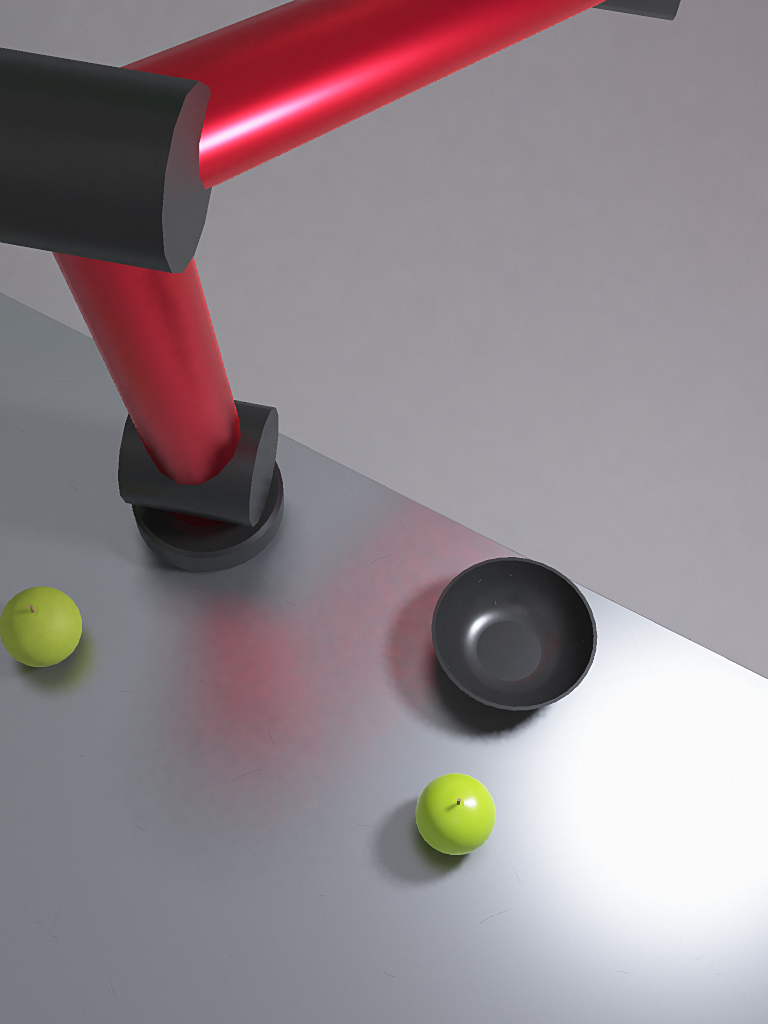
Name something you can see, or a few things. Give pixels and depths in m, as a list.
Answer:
- bowl [514, 633]: 1.168 m

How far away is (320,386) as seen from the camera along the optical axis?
215.7cm

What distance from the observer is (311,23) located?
786 mm

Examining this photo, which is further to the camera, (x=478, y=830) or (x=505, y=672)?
(x=505, y=672)

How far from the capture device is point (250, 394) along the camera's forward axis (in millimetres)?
2146

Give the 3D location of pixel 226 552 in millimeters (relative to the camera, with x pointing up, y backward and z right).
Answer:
(-35, -1165, -136)

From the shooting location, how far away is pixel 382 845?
1082mm

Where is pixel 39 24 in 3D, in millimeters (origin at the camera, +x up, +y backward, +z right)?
(911, -2523, -643)

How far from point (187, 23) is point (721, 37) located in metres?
1.007

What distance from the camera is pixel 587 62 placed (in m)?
2.513

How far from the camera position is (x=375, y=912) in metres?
1.057

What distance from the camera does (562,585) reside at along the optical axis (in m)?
1.153

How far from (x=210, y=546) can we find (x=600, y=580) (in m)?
0.967

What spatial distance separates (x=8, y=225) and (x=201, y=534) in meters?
0.495

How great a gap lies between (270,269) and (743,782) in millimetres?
1400

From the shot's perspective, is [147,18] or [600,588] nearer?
[600,588]

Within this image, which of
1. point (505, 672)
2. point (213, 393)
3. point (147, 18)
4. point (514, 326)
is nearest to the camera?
point (213, 393)

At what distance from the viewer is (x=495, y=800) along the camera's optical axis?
43.37 inches
